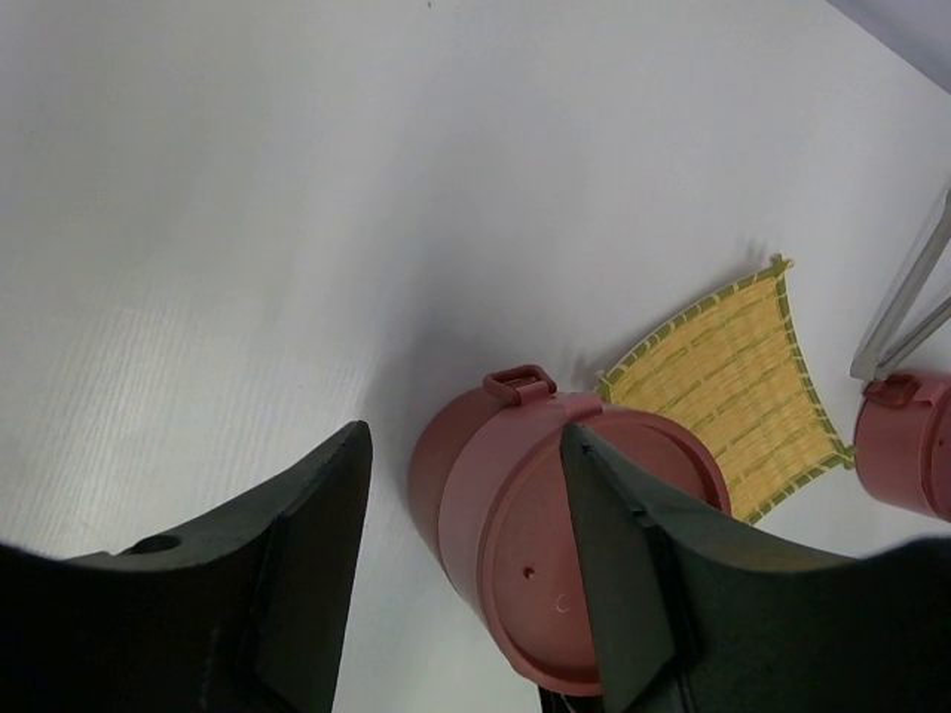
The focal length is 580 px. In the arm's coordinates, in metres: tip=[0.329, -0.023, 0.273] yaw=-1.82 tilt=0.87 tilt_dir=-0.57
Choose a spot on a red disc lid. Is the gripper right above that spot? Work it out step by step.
Red disc lid: at (532, 593)
Spot straight below the gripper: (335, 369)
Offset right in the picture ≈ 0.078 m
Offset up in the picture ≈ -0.103 m
Picture right, in the arm's axes = (cos(yaw), sin(yaw)) = (cos(-1.82), sin(-1.82)) = (-0.247, -0.969)
Picture up, in the arm's axes = (-sin(yaw), cos(yaw)) = (0.969, -0.247)
Move = offset right * picture right + offset up * picture up = 0.078 * (-0.247, -0.969) + (-0.103) * (0.969, -0.247) = (-0.119, -0.050) m
Target = tip + move = (0.329, -0.023) + (-0.119, -0.050) = (0.210, -0.073) m
Distance to move = sqrt((-0.119)^2 + (-0.050)^2) = 0.129 m
Lined up (within 0.02 m)? 0.129 >= 0.02, so no
